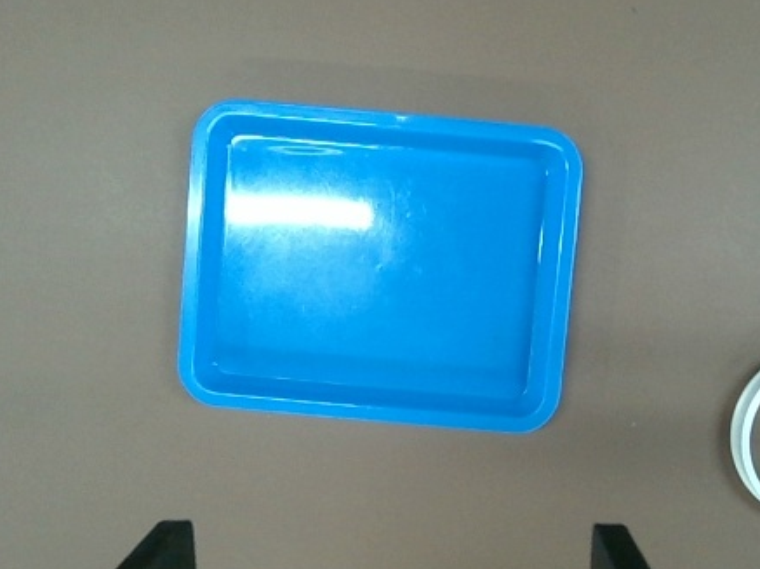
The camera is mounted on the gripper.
I'm wondering whether the blue tray seen at (378, 274) is less wide than 14 centimetres. Answer yes or no.
no
